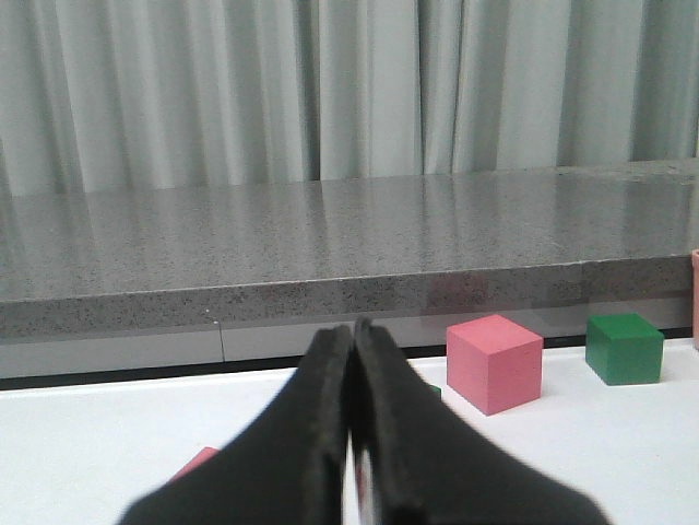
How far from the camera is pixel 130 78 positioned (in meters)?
1.099

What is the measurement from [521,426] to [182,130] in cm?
92.2

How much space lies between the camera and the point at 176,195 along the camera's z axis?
42.17 inches

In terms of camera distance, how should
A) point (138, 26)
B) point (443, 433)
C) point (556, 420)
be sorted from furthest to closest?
point (138, 26), point (556, 420), point (443, 433)

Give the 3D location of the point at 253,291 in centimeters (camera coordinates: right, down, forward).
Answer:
(-9.7, 5.3, 53.8)

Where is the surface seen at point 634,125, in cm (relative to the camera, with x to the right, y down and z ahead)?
(60.7, -24.2, 115.7)

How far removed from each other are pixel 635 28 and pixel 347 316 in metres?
0.942

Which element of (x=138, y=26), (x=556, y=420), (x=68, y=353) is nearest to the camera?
(x=556, y=420)

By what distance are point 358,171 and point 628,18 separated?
62.9cm

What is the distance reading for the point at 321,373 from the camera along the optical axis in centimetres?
9.6

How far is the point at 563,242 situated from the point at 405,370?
569 millimetres

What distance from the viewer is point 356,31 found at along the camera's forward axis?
3.606ft

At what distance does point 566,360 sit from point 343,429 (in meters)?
0.524

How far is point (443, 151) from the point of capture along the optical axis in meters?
1.153

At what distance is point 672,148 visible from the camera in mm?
1192

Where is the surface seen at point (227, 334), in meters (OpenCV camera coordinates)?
(-0.127, 0.099, 0.556)

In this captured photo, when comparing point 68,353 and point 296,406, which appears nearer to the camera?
point 296,406

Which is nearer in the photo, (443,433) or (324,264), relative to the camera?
(443,433)

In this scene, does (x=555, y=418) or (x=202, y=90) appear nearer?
(x=555, y=418)

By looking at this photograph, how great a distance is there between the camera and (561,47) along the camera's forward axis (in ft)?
3.585

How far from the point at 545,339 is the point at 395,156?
2.120 ft

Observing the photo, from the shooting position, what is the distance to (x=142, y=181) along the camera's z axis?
3.805 ft

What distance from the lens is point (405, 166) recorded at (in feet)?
3.776
